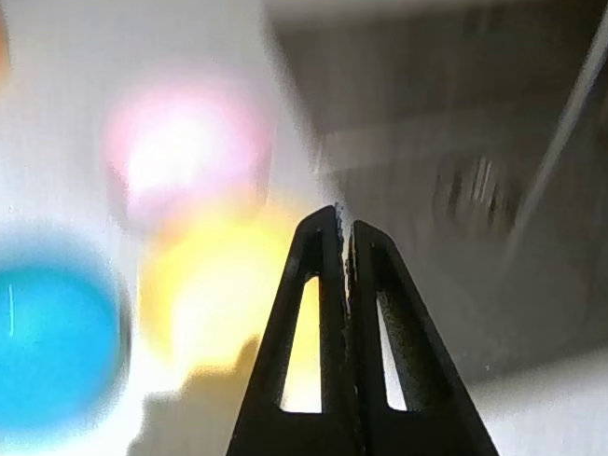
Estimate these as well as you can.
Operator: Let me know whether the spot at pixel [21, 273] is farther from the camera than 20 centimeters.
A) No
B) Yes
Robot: B)
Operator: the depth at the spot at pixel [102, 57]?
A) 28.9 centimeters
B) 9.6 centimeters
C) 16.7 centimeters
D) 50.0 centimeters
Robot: D)
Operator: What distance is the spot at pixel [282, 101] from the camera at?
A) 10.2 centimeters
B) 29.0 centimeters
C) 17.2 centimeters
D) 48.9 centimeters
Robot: D)
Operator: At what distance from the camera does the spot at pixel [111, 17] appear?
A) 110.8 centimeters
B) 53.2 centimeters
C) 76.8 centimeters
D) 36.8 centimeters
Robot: B)
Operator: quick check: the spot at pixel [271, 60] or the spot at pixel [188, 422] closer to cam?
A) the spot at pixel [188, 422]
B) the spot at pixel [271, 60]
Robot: A)
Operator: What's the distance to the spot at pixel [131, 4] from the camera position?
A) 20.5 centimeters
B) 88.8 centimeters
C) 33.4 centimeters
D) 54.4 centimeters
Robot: D)
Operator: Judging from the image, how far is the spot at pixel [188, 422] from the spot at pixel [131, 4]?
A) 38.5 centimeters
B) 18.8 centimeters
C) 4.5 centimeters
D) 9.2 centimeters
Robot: A)
